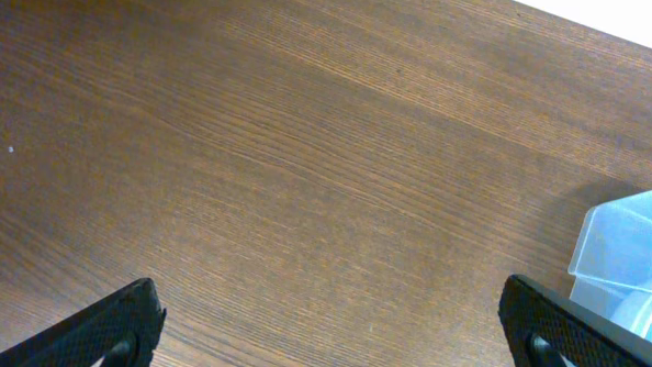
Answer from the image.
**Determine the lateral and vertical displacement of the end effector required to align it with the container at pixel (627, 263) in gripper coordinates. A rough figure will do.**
It's 25 cm right and 13 cm down.

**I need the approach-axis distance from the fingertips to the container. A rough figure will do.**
About 17 cm along the axis.

